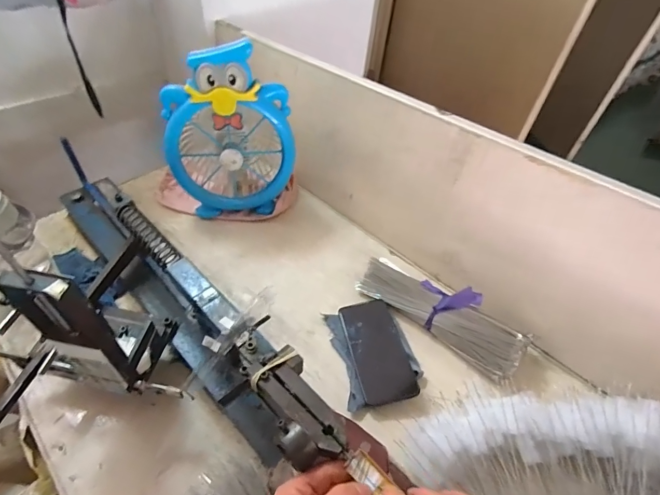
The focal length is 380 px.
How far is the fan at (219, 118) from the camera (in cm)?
69.7
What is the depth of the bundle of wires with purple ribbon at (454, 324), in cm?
58.5
